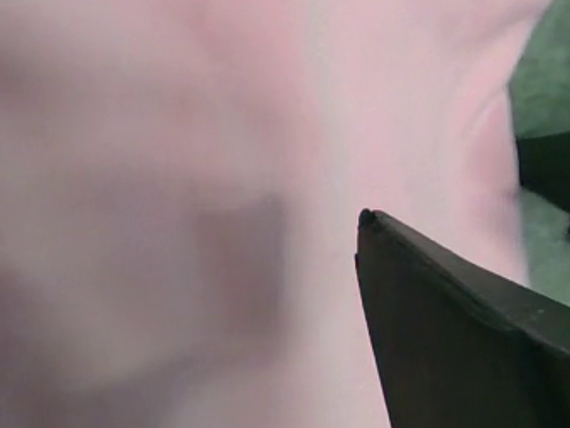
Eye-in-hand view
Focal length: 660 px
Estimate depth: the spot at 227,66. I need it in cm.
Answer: About 16.3 cm from the camera.
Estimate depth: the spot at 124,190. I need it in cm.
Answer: About 14.5 cm from the camera.
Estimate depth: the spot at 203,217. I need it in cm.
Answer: About 16.2 cm from the camera.
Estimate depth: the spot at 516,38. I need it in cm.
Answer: About 26.4 cm from the camera.
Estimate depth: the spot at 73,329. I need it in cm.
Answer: About 13.6 cm from the camera.
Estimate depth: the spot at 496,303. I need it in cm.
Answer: About 9.7 cm from the camera.
